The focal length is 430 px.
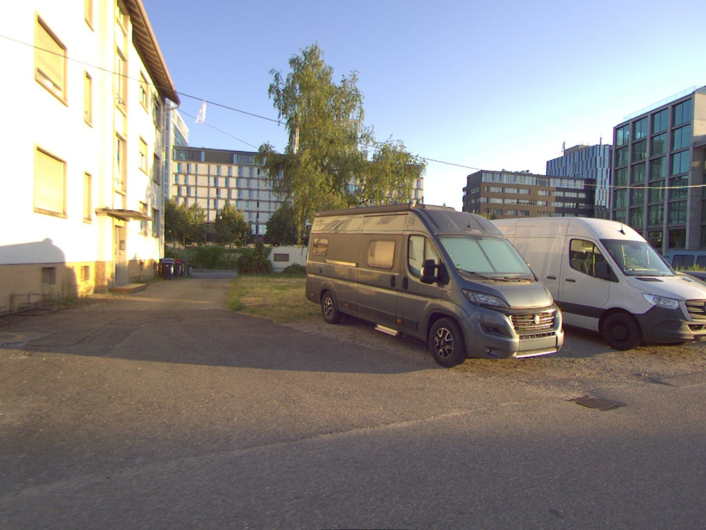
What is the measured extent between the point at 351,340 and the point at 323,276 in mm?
2604

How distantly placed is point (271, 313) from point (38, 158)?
6.42 meters

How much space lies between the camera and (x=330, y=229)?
994 cm

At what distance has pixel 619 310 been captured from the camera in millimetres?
8182

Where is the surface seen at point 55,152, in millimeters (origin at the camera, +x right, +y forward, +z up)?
(-7323, 10997, 2663)

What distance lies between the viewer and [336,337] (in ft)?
26.5

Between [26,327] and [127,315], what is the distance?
6.30 feet

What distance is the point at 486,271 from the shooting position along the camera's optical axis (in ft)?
22.1

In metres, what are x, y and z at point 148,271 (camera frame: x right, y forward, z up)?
(-10.31, 22.33, -0.31)

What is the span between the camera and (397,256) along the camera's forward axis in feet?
24.8

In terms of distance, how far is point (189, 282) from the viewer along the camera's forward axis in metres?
18.0

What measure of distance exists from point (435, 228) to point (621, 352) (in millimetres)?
4095

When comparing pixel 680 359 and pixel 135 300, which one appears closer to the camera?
pixel 680 359

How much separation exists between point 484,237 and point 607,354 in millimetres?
2910

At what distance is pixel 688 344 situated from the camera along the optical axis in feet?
27.6

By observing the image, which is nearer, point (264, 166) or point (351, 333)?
point (351, 333)

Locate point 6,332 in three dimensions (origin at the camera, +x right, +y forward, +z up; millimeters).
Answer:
(-5112, 6591, -960)

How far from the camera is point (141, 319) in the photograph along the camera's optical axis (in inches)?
332

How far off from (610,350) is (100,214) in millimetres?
14376

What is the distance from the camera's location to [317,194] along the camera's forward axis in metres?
21.6

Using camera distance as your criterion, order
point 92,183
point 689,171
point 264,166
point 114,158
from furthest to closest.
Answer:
1. point 689,171
2. point 264,166
3. point 114,158
4. point 92,183

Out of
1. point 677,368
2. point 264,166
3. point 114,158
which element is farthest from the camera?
point 264,166
